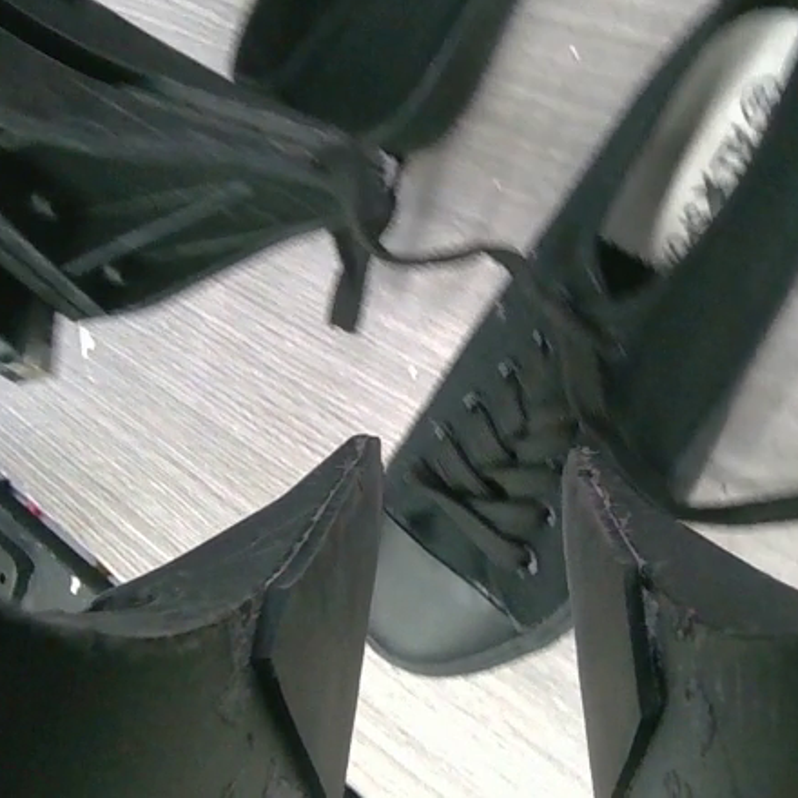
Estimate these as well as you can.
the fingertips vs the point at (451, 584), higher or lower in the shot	higher
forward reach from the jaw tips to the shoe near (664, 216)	9.5 centimetres
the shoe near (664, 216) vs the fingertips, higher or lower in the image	higher
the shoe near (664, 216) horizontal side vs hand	right
